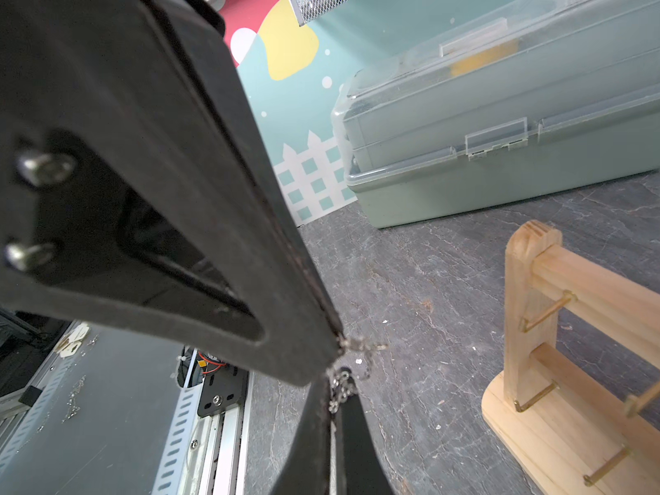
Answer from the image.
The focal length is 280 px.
Q: Camera-to-stand at (527, 300) range, in inches?
A: roughly 6.4 in
Q: distance from camera to the surface at (402, 338), in inches?
A: roughly 13.7 in
Q: Calculate the distance from the surface at (640, 235) to the stand at (527, 300). Use inches.
A: roughly 11.5 in
Q: does the box at (518, 128) sit further than 8 in away from the lens
(Y/N)
A: Y
Q: Estimate the camera's range to the surface at (218, 380). Use inches.
A: roughly 15.9 in
Q: How far are the box at (518, 128) and the surface at (29, 409) from each other, in inches?
A: roughly 37.7 in
